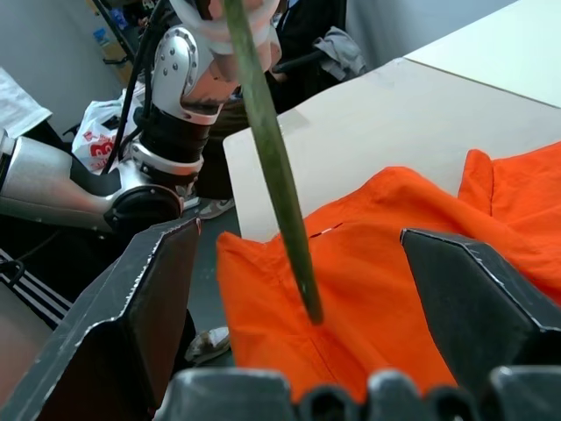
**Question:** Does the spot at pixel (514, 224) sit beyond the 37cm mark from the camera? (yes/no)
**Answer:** no

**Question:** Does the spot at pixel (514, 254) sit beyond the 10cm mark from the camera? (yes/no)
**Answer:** yes

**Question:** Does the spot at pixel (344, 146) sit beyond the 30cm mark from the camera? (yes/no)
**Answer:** yes

